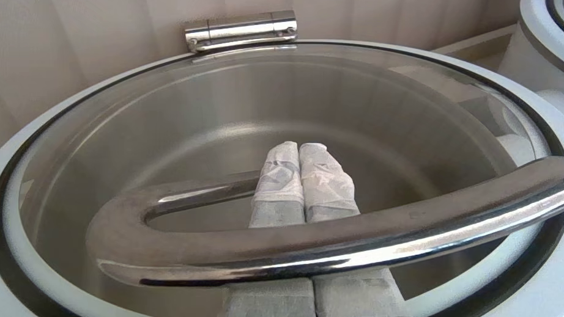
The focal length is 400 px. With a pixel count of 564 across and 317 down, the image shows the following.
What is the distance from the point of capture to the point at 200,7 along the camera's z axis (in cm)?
41.4

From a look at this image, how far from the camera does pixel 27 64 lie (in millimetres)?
367

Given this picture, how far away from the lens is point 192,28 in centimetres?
39.2

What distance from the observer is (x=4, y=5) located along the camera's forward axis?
34.2cm

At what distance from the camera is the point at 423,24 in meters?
0.550

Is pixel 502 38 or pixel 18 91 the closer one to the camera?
pixel 18 91

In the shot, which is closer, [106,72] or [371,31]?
[106,72]

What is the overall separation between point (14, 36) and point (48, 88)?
0.054 metres

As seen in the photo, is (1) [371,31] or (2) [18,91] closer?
(2) [18,91]

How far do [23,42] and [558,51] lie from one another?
0.474m

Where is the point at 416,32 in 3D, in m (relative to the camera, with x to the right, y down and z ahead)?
(0.179, -0.169, 0.552)

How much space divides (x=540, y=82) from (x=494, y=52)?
21.8 cm

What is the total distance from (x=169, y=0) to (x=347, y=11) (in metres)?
0.208

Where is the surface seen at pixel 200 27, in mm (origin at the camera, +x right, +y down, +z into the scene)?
(-80, -127, 393)

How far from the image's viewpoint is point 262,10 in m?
0.442

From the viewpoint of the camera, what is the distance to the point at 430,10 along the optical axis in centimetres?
54.0

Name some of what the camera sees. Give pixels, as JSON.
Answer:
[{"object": "lid", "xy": [301, 94]}]

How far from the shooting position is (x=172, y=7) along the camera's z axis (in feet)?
1.320
